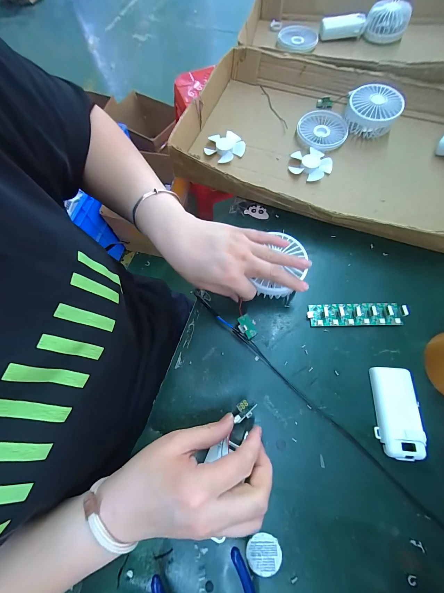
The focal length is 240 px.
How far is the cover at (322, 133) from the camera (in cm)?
44.0
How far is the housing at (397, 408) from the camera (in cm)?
27.9
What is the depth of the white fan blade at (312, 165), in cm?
42.3
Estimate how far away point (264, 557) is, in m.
0.24
